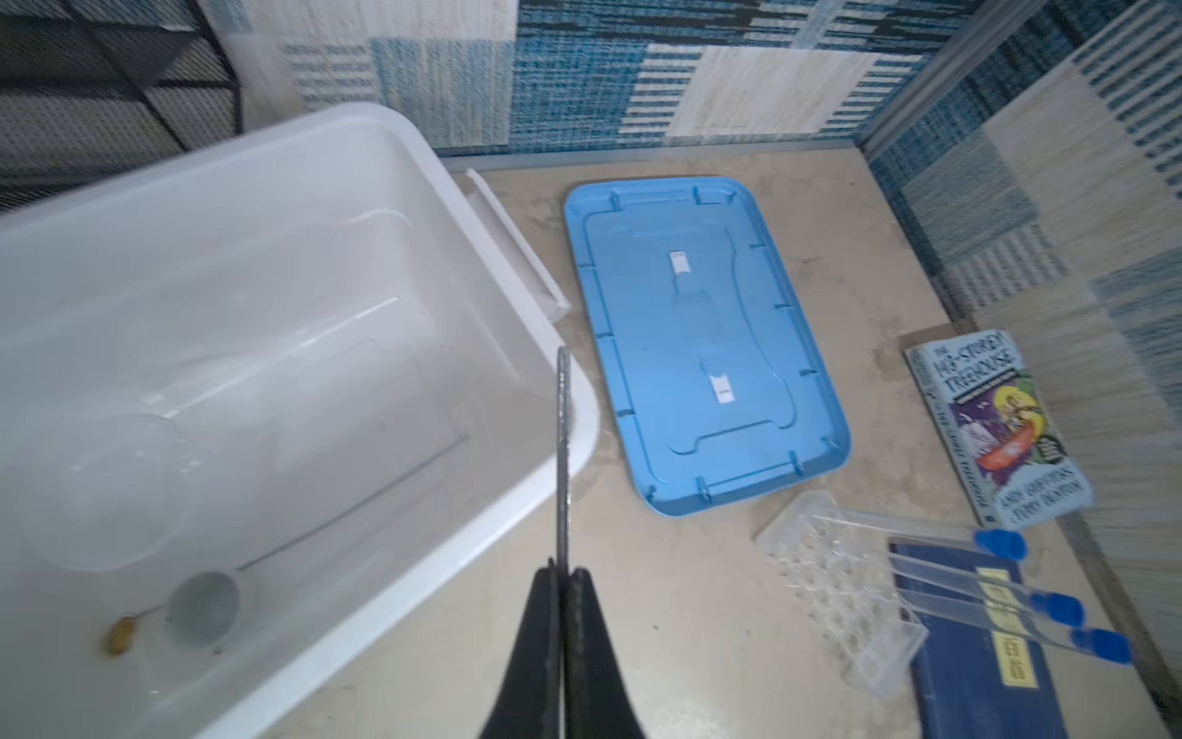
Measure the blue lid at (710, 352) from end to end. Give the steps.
Actual span ≈ 34.0 cm
Edge pixels: (661, 179), (752, 496)
Apparent span = √((752 − 661)² + (496 − 179)²) = 330 px
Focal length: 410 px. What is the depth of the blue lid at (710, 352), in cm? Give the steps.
Distance = focal length × actual span ÷ apparent span = 410 × 34.0 ÷ 330 = 42.2 cm
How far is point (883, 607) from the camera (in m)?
0.384
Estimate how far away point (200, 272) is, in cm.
24.5
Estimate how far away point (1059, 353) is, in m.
0.490
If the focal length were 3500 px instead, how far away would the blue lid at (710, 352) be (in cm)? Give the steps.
Distance = focal length × actual span ÷ apparent span = 3500 × 34.0 ÷ 330 = 360.6 cm
